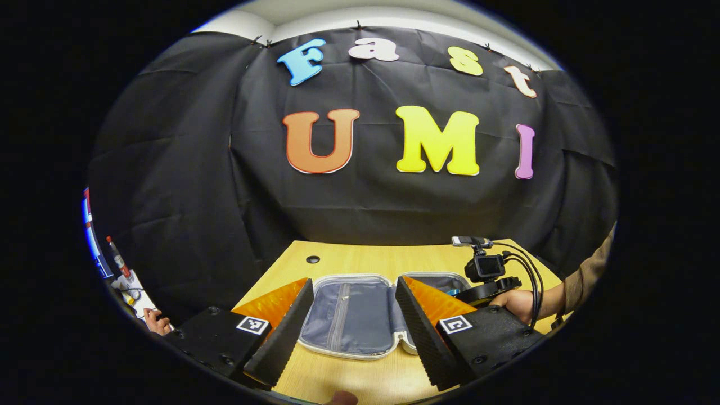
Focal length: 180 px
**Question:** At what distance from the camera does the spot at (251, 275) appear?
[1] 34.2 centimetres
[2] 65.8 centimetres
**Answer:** [2]

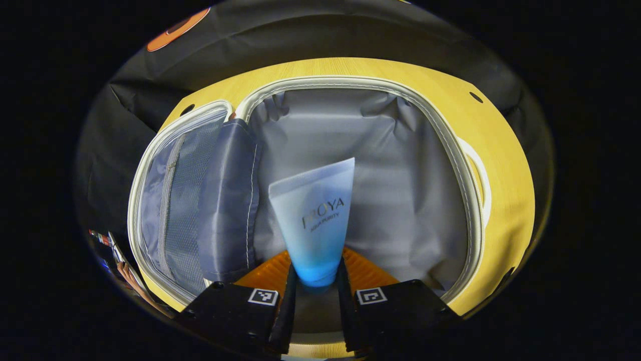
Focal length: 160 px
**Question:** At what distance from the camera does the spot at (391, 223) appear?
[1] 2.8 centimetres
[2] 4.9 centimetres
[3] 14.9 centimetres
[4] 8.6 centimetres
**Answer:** [3]

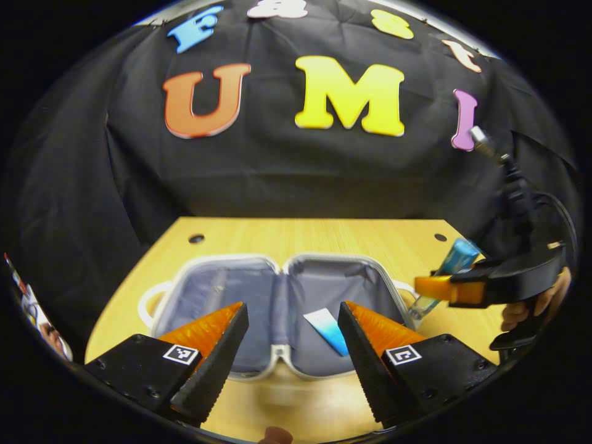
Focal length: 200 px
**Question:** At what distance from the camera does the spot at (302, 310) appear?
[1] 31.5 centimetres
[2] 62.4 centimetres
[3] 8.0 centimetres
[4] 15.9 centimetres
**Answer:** [1]

